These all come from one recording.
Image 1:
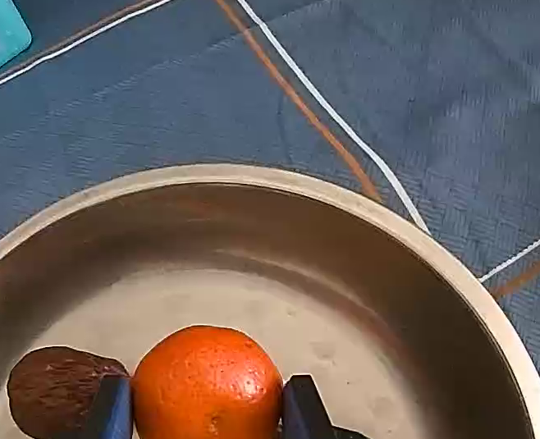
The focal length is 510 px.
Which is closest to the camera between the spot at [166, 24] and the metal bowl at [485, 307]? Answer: metal bowl at [485, 307]
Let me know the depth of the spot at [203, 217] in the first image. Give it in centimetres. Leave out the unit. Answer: 17.8
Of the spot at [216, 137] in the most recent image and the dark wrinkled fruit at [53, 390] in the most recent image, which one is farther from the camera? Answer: spot at [216, 137] in the most recent image
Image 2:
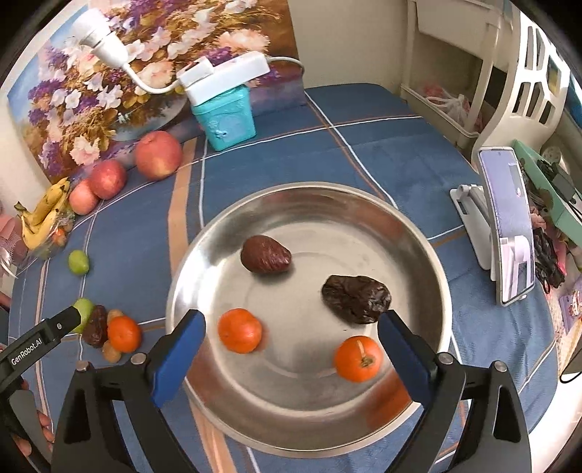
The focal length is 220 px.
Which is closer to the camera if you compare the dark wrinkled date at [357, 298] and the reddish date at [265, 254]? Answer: dark wrinkled date
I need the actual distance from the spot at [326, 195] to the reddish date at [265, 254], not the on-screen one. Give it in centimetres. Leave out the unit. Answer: 8.2
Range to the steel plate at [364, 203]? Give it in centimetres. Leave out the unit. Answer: 19.7
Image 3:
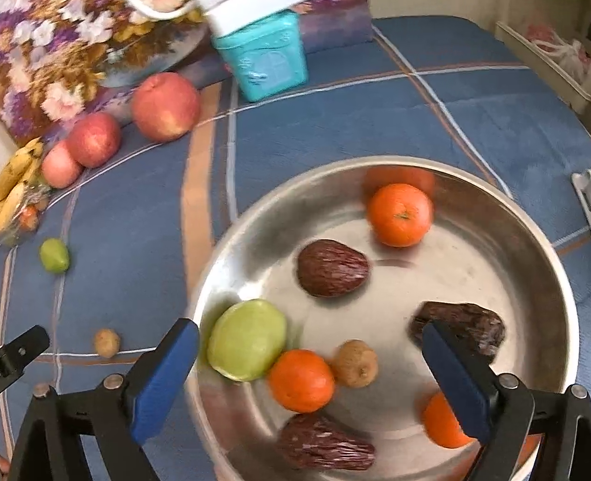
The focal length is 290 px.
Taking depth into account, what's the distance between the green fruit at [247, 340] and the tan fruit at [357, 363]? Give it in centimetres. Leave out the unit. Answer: 5.9
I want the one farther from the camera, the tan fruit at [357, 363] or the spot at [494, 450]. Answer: tan fruit at [357, 363]
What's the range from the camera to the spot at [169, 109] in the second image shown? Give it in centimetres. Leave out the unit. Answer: 28.7
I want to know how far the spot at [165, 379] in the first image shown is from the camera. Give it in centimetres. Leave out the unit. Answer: 10.7
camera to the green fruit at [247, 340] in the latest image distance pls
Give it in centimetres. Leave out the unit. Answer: 14.6
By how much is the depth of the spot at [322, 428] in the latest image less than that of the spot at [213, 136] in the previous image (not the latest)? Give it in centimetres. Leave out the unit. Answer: 15.4
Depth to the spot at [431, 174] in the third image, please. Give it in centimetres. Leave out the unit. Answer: 16.7
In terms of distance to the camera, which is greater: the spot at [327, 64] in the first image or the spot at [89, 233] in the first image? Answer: spot at [327, 64] in the first image
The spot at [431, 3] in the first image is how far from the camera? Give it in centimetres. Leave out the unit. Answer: 24.4
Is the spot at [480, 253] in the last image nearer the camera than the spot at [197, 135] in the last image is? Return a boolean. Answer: True
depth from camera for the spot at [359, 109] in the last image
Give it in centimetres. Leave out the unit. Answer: 24.0
